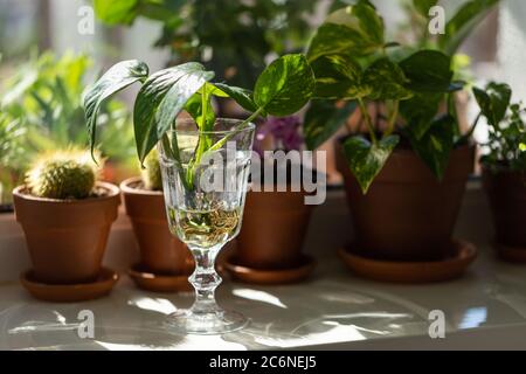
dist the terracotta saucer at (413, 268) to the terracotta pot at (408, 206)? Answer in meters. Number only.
0.06
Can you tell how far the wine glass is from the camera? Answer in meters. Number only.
1.13
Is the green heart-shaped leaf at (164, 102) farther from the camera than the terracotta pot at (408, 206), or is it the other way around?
terracotta pot
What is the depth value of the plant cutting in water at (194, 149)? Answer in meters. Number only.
1.12
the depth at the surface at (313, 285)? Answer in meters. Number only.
1.28
